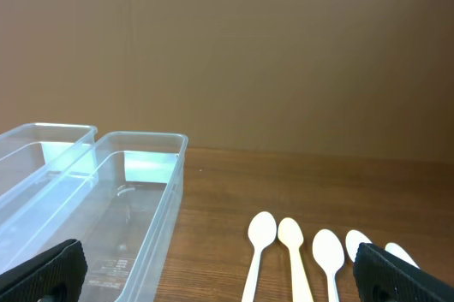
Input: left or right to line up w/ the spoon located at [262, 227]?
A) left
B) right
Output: B
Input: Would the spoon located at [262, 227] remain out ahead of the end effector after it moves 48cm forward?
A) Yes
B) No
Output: B
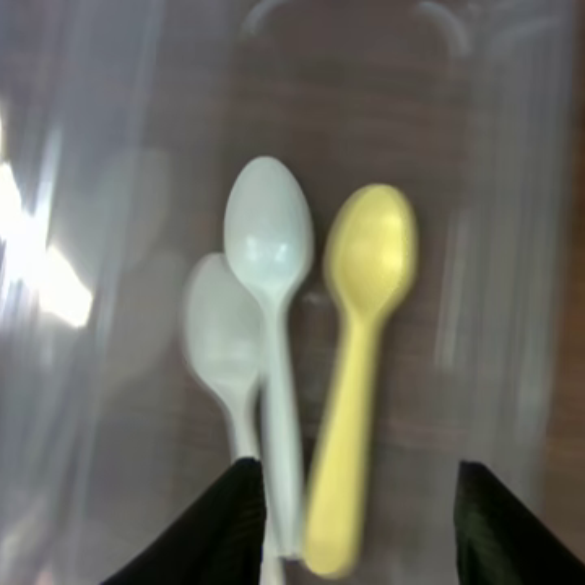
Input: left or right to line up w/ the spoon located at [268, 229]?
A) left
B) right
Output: A
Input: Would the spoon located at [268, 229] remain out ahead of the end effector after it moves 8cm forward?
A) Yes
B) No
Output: A
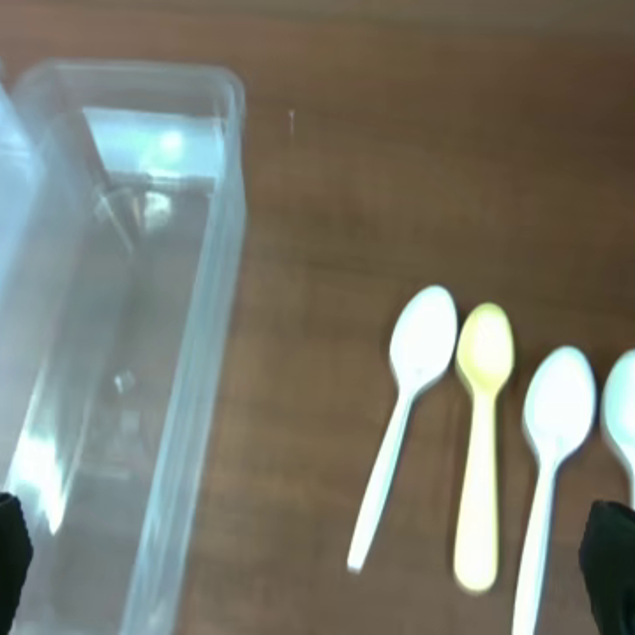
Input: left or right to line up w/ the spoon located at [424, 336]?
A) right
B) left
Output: A
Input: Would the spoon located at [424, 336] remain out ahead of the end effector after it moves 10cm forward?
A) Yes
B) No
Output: A
